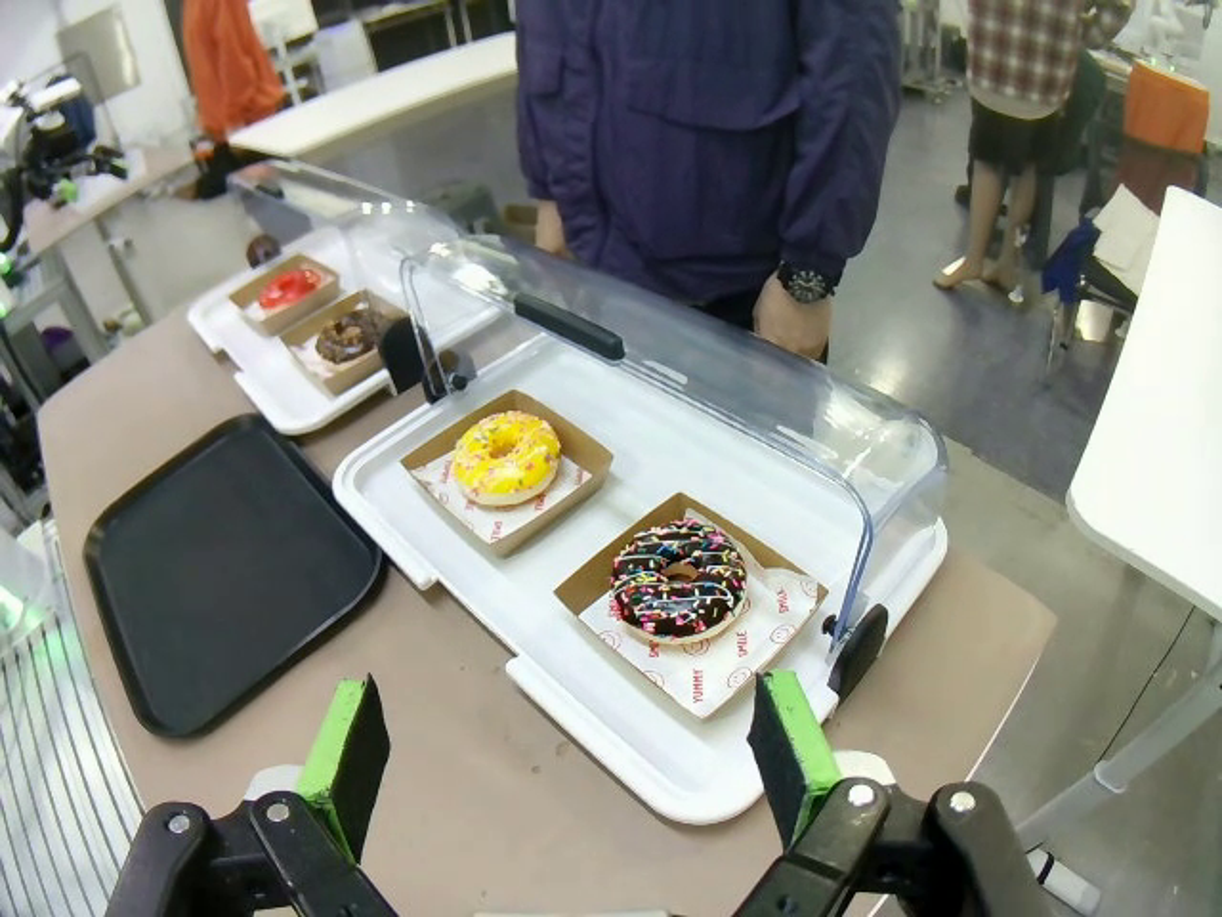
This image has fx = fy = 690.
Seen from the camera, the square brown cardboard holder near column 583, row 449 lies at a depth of 58cm.
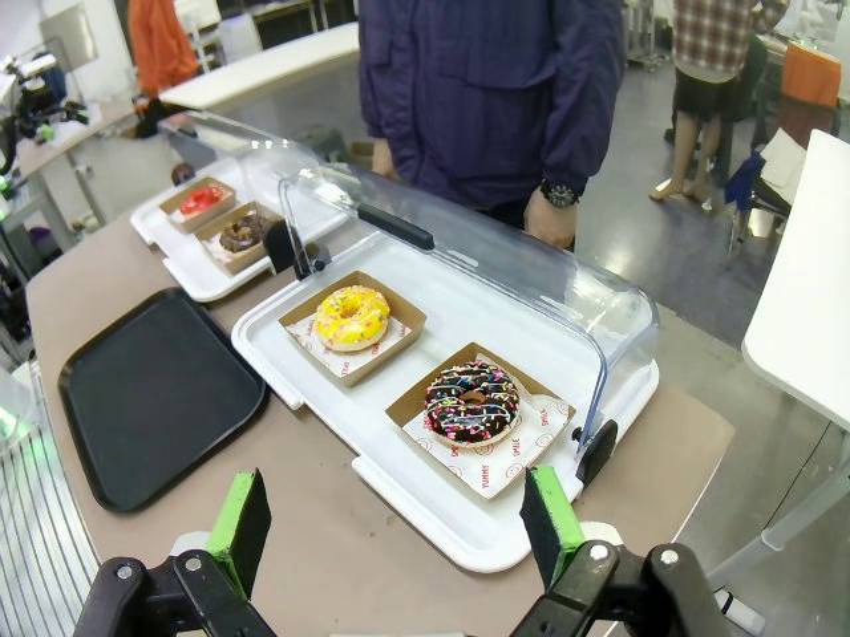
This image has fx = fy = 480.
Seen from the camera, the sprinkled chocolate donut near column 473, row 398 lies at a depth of 46cm.
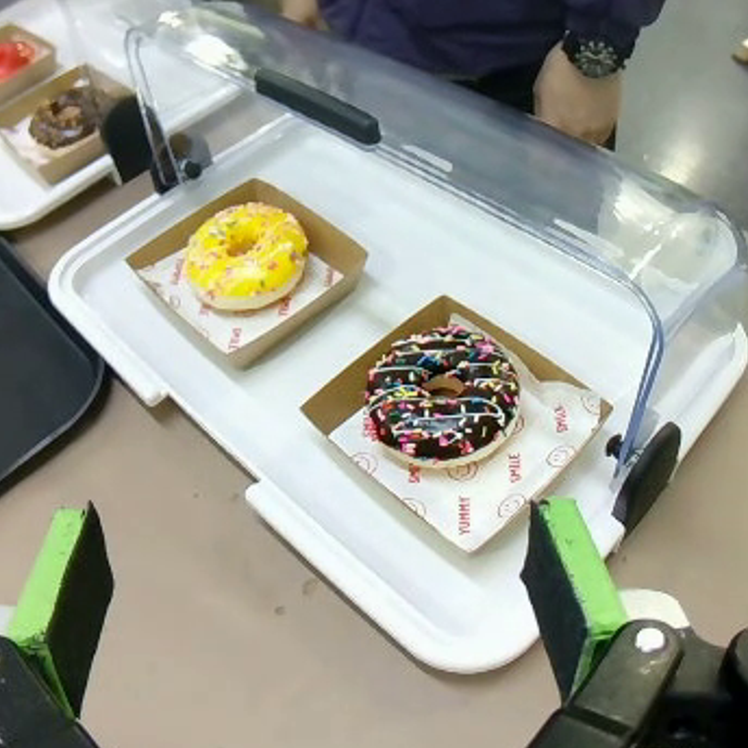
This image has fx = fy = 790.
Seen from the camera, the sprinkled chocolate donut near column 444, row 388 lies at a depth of 46cm.
